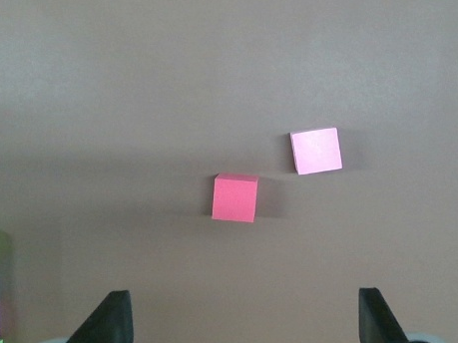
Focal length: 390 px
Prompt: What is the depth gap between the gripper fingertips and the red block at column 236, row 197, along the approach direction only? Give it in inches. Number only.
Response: 15.1

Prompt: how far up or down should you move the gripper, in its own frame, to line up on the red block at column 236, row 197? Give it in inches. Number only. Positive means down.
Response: 1.9

